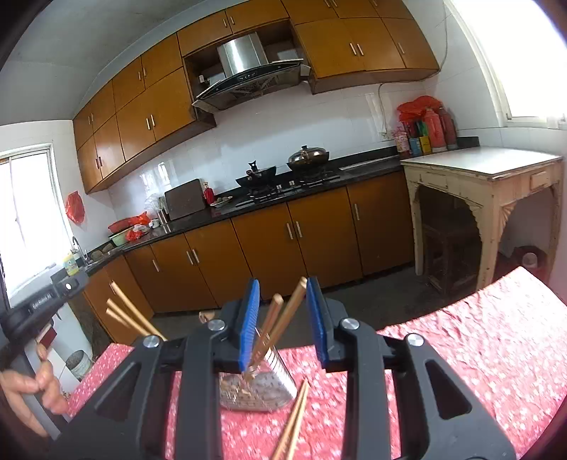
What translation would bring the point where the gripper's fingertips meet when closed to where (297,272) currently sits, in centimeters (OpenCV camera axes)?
(9.8, 24.6, 133.6)

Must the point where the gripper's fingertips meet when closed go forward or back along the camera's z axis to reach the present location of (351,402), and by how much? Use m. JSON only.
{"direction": "back", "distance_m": 0.084}

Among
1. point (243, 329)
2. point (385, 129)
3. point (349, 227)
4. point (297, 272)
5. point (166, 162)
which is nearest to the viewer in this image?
point (243, 329)

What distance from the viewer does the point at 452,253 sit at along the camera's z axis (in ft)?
2.814

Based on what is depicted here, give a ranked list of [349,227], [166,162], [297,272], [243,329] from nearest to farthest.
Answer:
[243,329] → [349,227] → [297,272] → [166,162]

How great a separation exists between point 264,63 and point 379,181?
3.867 ft

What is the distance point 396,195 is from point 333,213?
43.2 cm

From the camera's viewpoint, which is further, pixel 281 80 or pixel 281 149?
pixel 281 149

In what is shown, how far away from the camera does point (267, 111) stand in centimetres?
164.7

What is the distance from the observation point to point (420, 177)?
0.953 metres

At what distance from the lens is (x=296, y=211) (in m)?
1.321

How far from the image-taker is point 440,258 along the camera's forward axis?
105.4cm

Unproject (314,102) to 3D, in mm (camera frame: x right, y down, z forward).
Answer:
(264, -1076, 1590)

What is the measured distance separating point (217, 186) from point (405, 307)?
5.796 feet

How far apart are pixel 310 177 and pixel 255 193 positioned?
41.1 centimetres

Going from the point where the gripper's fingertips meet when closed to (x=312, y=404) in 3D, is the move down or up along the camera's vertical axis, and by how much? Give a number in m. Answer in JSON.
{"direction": "down", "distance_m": 0.228}

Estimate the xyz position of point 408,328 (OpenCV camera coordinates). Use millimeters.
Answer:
(234, 183, 327)

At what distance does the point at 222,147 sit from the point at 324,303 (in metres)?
1.928

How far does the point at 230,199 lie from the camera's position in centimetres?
179.6

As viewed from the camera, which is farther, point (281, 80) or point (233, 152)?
point (233, 152)

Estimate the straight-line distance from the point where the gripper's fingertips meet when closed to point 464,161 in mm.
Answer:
1000

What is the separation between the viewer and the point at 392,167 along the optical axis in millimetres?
1185

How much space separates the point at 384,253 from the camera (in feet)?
4.528

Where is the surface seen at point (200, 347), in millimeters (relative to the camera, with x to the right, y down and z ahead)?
(-29, 41, 64)

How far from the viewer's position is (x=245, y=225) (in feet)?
4.513

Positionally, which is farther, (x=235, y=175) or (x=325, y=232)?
(x=235, y=175)

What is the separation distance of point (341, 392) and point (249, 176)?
4.347 ft
